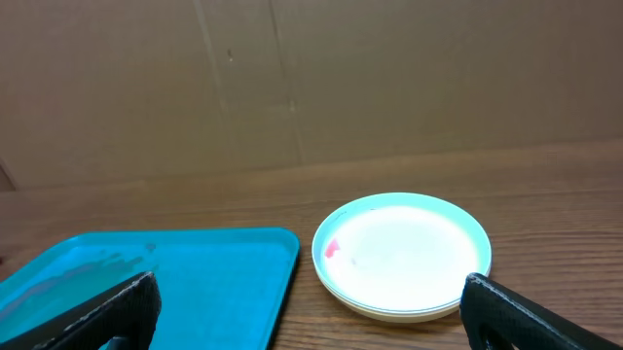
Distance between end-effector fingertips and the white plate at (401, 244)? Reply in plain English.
Distance from the fingertips to the white plate at (401, 244): 29.7 cm.
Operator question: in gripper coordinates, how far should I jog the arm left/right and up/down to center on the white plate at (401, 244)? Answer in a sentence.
It's 10.6 cm to the right and 15.6 cm down.
